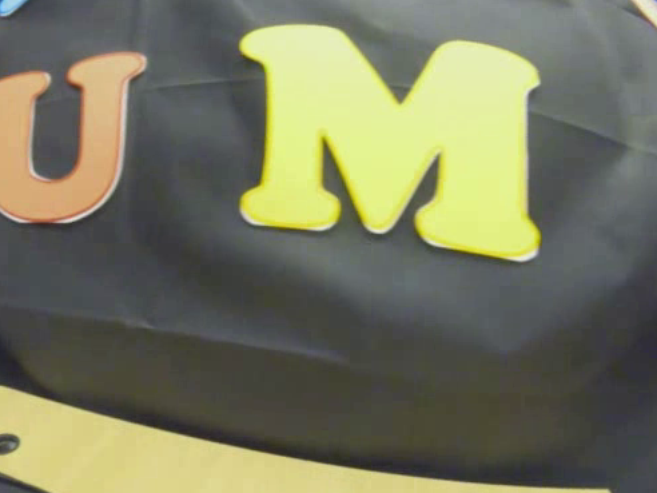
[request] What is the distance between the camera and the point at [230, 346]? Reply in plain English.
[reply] Its depth is about 20.4 in.
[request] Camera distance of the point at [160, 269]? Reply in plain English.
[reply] 20.4 in from the camera.
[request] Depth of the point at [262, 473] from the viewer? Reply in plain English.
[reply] That's 19.5 in.
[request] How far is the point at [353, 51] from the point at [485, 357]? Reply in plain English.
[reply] Looks like 17.0 in.
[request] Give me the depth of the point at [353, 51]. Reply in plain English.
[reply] About 18.4 in from the camera.
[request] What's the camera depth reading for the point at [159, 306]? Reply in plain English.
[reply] 20.5 in, roughly.
